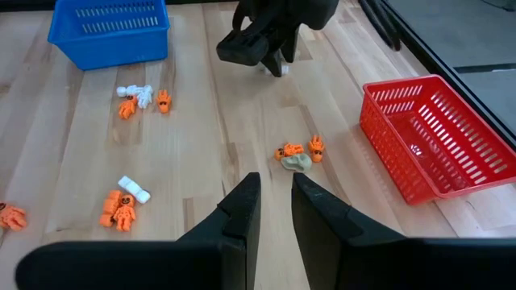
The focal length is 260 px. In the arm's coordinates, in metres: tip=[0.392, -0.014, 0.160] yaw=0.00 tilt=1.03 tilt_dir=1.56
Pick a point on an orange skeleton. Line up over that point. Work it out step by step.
Orange skeleton: pixel (124, 217)
Where the gripper would land: (264, 278)
Error right in the image: about -0.135 m
Error up in the image: about 0.049 m
Image right, in the arm's axes = (cos(yaw), sin(yaw)) = (cos(0.00), sin(0.00)) = (1.000, 0.000)
Image up, in the arm's axes = (-sin(yaw), cos(yaw)) = (0.000, 1.000)
Move = error right * image right + error up * image up = -0.135 * (1.000, 0.000) + 0.049 * (0.000, 1.000) = (-0.135, 0.049) m
Goal = tip + move = (0.392, -0.014) + (-0.135, 0.049) = (0.257, 0.035) m
Distance to move = sqrt((-0.135)^2 + 0.049^2) = 0.144 m
Already lined up (within 0.02 m)? 0.144 >= 0.02, so no
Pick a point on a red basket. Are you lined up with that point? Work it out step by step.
Red basket: pixel (448, 159)
Where the gripper would land: (264, 278)
Error right in the image: about 0.227 m
Error up in the image: about 0.132 m
Image right, in the arm's axes = (cos(yaw), sin(yaw)) = (cos(0.00), sin(0.00)) = (1.000, 0.000)
Image up, in the arm's axes = (-sin(yaw), cos(yaw)) = (0.000, 1.000)
Move = error right * image right + error up * image up = 0.227 * (1.000, 0.000) + 0.132 * (0.000, 1.000) = (0.227, 0.132) m
Goal = tip + move = (0.392, -0.014) + (0.227, 0.132) = (0.619, 0.118) m
Distance to move = sqrt(0.227^2 + 0.132^2) = 0.263 m
Lined up (within 0.02 m)? 0.263 >= 0.02, so no
